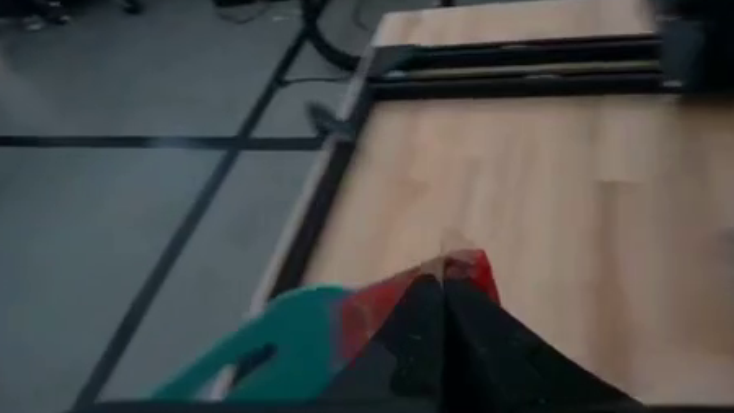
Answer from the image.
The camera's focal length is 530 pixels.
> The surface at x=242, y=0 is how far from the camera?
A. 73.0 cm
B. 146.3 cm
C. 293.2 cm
C
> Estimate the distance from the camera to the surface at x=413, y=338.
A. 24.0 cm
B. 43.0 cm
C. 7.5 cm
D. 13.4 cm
C
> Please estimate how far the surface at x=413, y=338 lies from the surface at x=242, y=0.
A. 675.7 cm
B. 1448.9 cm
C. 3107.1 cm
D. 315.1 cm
D
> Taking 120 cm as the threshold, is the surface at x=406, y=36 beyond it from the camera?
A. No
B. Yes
A
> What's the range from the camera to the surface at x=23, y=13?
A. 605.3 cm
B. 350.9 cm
B
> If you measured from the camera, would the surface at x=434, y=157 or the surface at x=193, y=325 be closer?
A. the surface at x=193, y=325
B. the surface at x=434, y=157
B
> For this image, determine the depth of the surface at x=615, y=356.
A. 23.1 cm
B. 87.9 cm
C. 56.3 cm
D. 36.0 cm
D
